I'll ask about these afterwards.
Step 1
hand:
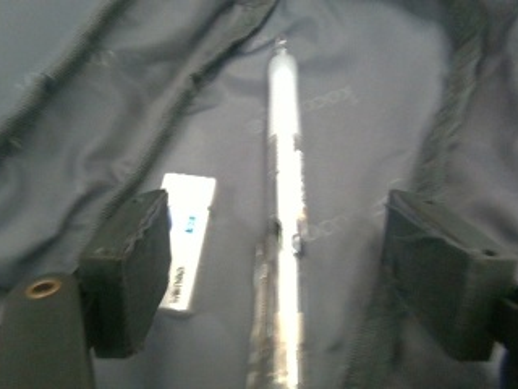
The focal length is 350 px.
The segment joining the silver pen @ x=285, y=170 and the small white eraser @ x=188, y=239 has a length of 3.9 cm.
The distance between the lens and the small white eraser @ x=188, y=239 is 10.9 cm.
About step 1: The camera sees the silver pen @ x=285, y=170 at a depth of 11.9 cm.
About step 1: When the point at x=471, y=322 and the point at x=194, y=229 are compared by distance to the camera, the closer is the point at x=471, y=322.
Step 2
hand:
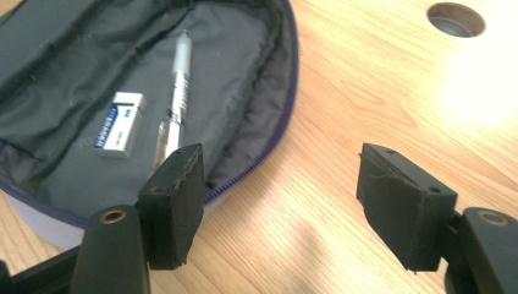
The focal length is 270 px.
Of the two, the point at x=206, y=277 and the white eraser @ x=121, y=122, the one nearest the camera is the point at x=206, y=277.
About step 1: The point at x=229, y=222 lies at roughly 11.8 cm from the camera.
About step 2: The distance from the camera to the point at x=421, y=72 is 20.6 cm.
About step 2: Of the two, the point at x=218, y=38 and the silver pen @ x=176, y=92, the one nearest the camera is the silver pen @ x=176, y=92.
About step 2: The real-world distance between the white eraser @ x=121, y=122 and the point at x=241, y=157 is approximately 8.0 cm.
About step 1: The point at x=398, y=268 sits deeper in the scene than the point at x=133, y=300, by 2.3 cm.
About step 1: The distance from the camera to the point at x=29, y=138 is 11.3 cm.
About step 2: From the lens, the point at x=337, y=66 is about 20.9 cm away.
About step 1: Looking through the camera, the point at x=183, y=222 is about 11.1 cm away.
